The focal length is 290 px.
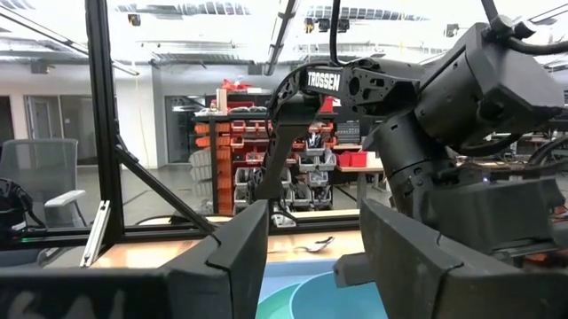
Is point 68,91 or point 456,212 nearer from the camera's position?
point 456,212

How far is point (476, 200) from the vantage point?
0.17 metres

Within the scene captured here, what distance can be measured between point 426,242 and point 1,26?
17.871 ft

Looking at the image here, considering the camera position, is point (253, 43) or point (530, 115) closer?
point (530, 115)

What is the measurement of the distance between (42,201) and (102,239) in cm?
177.6

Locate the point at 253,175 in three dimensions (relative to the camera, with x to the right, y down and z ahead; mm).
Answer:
(-79, 32, 702)

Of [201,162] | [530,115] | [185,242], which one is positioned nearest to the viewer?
[530,115]

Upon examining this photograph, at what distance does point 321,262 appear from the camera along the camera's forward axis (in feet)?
1.78

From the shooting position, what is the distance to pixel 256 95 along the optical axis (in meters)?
3.23

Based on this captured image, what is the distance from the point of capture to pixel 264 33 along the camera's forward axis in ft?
14.51

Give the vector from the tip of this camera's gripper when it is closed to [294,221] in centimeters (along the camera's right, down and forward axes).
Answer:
(1.2, 14.0, 66.1)

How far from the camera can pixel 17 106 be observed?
4607 millimetres

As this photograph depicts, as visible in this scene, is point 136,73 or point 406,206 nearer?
point 406,206

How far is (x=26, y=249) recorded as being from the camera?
676mm

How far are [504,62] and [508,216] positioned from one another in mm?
96

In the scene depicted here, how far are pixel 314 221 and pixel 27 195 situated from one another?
28.70 inches

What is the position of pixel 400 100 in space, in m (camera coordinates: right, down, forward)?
(0.096, -0.051, 0.238)

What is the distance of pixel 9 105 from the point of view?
458.5 centimetres

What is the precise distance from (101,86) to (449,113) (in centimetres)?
70.5

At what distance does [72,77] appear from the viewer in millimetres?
4695

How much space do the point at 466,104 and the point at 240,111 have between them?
8.271 feet

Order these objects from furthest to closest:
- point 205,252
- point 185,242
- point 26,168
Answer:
1. point 26,168
2. point 185,242
3. point 205,252

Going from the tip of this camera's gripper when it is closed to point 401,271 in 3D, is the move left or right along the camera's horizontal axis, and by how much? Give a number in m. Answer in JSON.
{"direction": "right", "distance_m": 0.020}

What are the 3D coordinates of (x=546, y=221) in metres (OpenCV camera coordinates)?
(0.150, 0.034, 0.164)

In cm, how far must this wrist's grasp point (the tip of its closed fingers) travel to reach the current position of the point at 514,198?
13.4

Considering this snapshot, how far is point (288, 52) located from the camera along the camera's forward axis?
15.820ft

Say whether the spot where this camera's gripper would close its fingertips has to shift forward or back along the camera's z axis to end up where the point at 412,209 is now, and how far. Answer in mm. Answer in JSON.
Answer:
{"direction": "forward", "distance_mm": 106}
